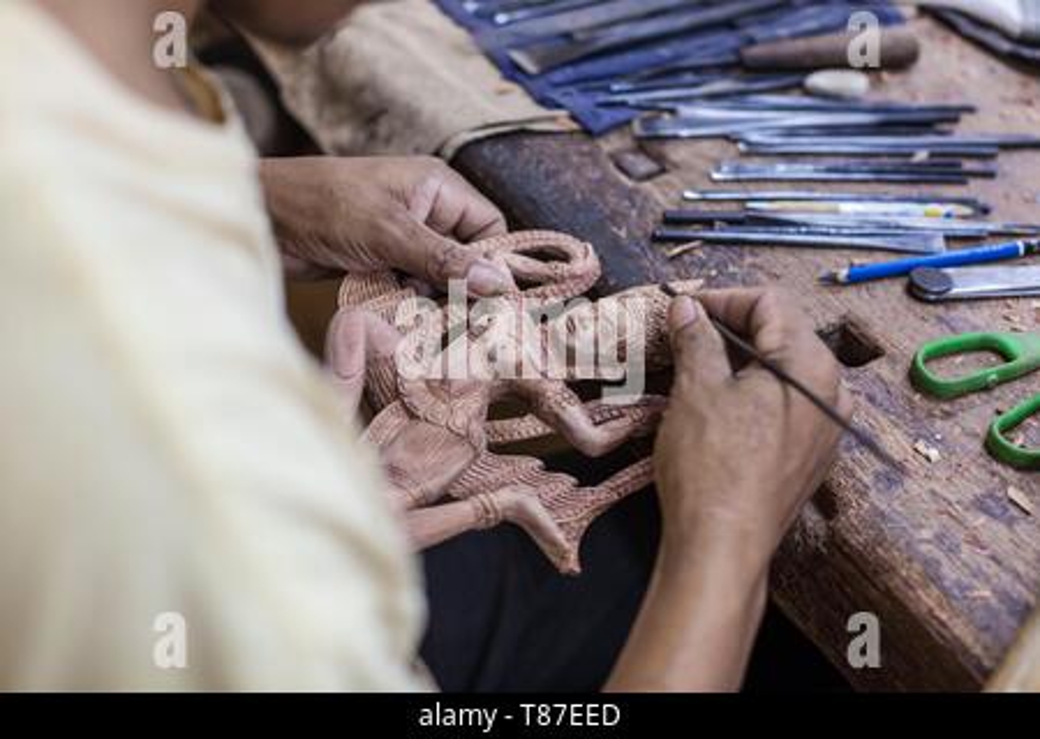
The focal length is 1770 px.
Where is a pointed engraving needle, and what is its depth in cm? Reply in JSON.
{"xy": [798, 386], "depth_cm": 88.9}
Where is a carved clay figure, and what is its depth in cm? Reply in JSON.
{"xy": [491, 375], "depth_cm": 97.1}
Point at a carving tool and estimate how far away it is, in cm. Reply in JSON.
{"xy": [773, 121], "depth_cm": 116.8}
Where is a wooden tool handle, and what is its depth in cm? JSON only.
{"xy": [830, 51], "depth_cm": 121.5}
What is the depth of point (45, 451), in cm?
64.4
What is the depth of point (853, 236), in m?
1.061
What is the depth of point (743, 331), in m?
0.949
